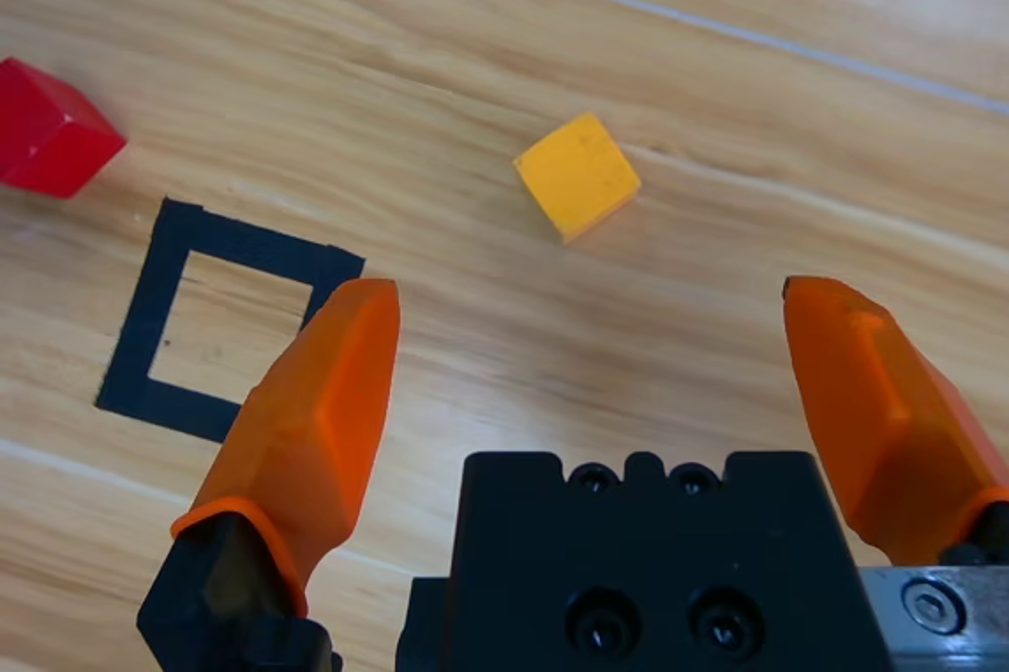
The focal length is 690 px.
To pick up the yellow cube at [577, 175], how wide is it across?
4.1 centimeters

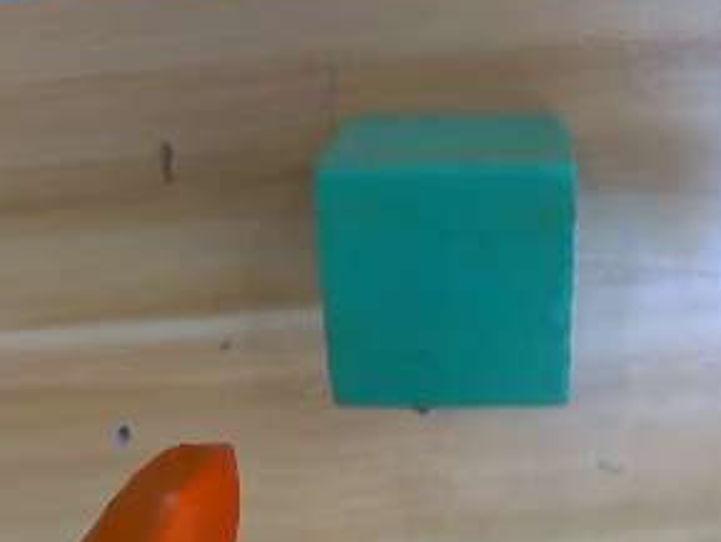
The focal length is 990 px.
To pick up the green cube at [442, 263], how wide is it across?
4.0 centimeters

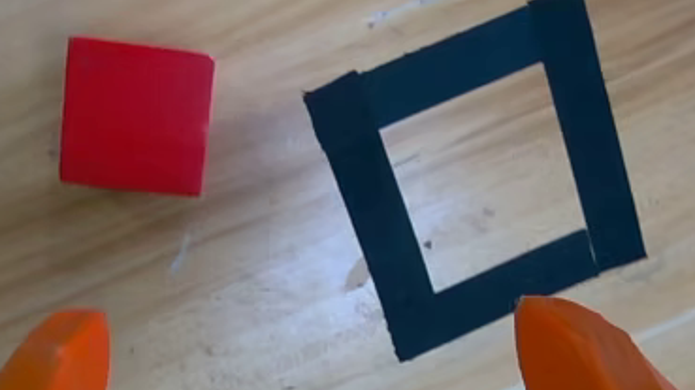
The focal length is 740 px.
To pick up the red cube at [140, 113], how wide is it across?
4.0 centimeters

